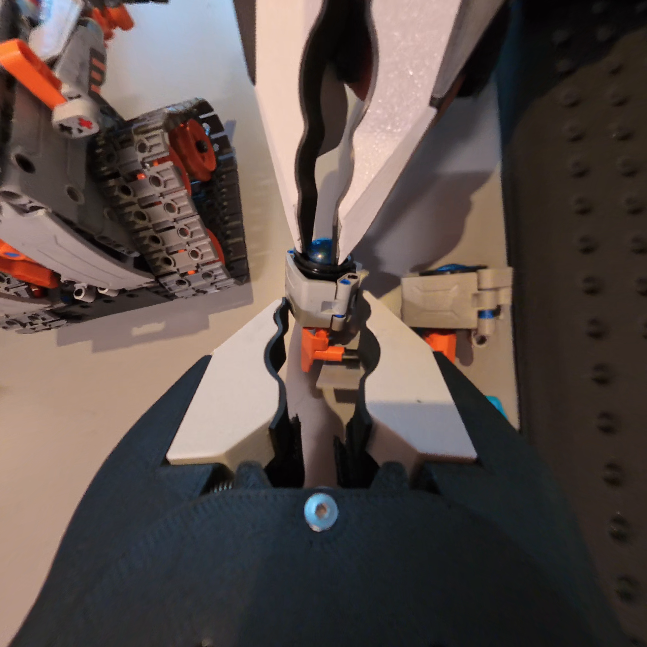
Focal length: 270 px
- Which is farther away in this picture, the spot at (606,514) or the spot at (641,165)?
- The spot at (641,165).
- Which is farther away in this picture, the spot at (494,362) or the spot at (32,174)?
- The spot at (494,362).
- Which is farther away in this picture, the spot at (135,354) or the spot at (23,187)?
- The spot at (135,354).
